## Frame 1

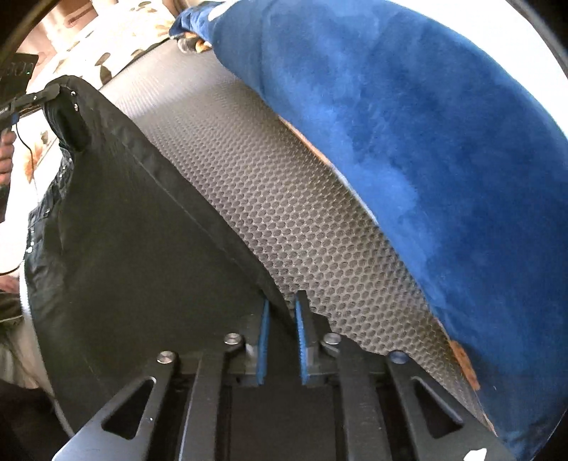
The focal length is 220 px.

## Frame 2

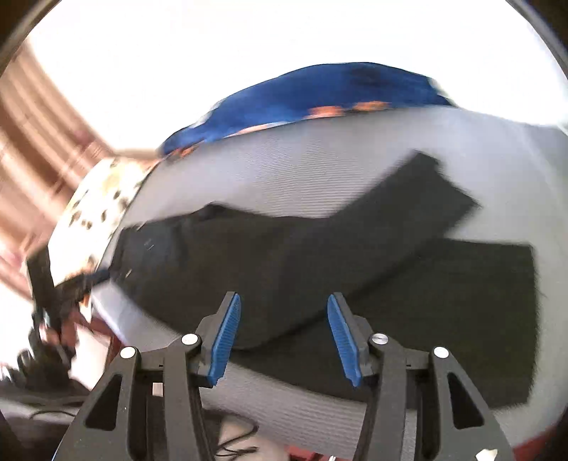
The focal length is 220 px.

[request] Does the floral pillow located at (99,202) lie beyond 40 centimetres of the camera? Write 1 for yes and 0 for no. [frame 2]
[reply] 1
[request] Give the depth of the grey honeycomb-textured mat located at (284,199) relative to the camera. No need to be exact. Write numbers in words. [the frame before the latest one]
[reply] Thirteen centimetres
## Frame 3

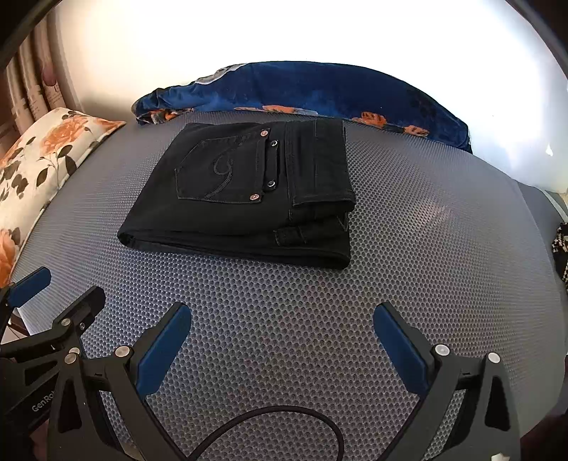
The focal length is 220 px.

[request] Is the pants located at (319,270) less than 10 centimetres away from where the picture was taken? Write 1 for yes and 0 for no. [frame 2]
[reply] 0
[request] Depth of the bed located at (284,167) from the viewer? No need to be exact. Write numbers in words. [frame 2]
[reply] Thirty-eight centimetres
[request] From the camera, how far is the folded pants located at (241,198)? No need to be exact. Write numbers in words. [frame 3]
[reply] Twenty-two centimetres
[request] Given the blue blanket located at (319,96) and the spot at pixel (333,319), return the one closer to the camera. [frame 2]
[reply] The spot at pixel (333,319)
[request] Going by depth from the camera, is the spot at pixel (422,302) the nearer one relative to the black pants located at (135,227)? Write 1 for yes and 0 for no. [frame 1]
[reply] 1
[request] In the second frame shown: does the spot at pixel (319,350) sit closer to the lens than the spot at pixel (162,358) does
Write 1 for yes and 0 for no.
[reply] 0
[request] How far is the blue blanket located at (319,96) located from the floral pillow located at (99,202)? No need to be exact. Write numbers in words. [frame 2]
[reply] Eighty-three centimetres
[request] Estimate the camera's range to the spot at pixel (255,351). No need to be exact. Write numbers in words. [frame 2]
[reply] Twenty-three centimetres
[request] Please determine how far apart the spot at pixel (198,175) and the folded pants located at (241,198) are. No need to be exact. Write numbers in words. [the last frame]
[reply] Eight centimetres
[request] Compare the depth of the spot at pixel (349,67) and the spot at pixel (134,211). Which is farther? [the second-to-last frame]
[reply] The spot at pixel (134,211)
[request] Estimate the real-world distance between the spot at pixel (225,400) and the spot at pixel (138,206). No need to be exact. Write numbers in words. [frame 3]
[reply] Twenty-three centimetres
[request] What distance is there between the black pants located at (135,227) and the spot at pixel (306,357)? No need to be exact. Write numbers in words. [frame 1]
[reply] Fifteen centimetres
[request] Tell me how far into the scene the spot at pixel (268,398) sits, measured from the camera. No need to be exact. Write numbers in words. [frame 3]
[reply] Fourteen centimetres
